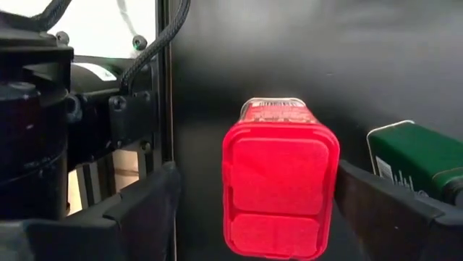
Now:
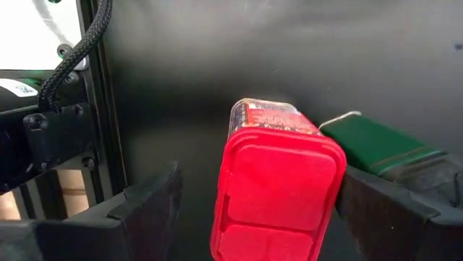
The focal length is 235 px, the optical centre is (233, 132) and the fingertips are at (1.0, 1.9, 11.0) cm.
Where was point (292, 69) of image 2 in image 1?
[344, 75]
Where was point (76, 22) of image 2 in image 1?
[152, 15]
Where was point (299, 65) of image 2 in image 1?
[351, 71]
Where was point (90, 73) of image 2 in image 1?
[157, 64]
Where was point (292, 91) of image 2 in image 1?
[343, 96]
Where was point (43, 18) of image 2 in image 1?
[121, 10]
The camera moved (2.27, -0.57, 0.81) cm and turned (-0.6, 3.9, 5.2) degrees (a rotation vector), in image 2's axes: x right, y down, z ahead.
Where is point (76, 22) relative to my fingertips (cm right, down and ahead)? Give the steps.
Match in image 1: (152, 15)
Lens distortion: small
With the camera's turn undone = (152, 15) rotated by (0.6, -3.9, -5.2) degrees = (122, 17)
Disparity in x = 122 - 76 = 46 px
Pixels from centre = 122 - 233 = -111 px
Depth = (focal length × move right - pixels from centre × move ahead) / disparity = (235 × 2.27 - (-111) × 0.81) / 46 = (533.45 - (-89.91)) / 46 = 623.36 / 46 = 13.6 cm
Right of the camera ≈ -9.3 cm
Down from the camera ≈ -6.5 cm
Offset = (right, down, depth) - fingertips = (-9.3, -6.5, 13.6) - (1.0, 1.9, 11.0) = (-10.3, -8.4, 2.6) cm
Between the fingers? no
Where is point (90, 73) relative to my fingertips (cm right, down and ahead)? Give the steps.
Match in image 1: (157, 64)
Lens distortion: small
With the camera's turn undone = (157, 64) rotated by (0.6, -3.9, -5.2) degrees = (132, 68)
Disparity in x = 132 - 90 = 42 px
Pixels from centre = 132 - 233 = -101 px
Depth = (focal length × move right - pixels from centre × move ahead) / disparity = (235 × 2.27 - (-101) × 0.81) / 42 = (533.45 - (-81.81)) / 42 = 615.26 / 42 = 14.6 cm
Right of the camera = (x - centre x) × depth / focal length = (90 - 233) × 14.6 / 235 = -8.9 cm
Down from the camera = (y - centre y) × depth / focal length = (73 - 132) × 14.6 / 235 = -3.7 cm
Offset = (right, down, depth) - fingertips = (-8.9, -3.7, 14.6) - (1.0, 1.9, 11.0) = (-9.9, -5.6, 3.6) cm
Between the fingers? no
